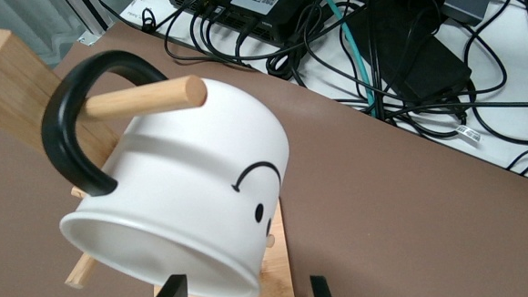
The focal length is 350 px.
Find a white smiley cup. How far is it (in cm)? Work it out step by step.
Location: (181, 199)
Edge pixels: (43, 141), (275, 206)
Apparent span = sqrt((275 - 43)^2 + (206 - 141)^2) = 241 px
Physical span: about 9.9 cm
Distance from the camera = focal length * physical span / apparent span = 350 * 9.9 / 241 = 14.4 cm
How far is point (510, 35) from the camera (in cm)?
51.5
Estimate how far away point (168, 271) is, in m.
0.210
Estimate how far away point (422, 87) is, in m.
0.461
